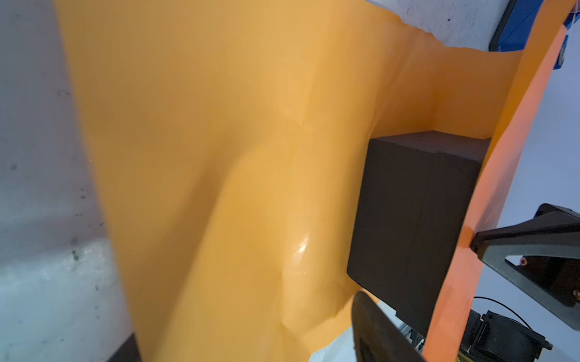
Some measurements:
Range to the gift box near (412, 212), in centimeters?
About 19.9 centimeters from the camera.

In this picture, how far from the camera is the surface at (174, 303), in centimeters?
It's roughly 13.2 centimeters from the lens.

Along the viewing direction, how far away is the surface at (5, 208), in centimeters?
8.0 centimeters, roughly.

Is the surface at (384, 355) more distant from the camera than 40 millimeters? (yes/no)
yes

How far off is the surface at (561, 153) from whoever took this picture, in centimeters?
I'd say 59.9 centimeters.

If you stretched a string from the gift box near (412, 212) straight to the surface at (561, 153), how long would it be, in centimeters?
Approximately 63.9 centimeters.

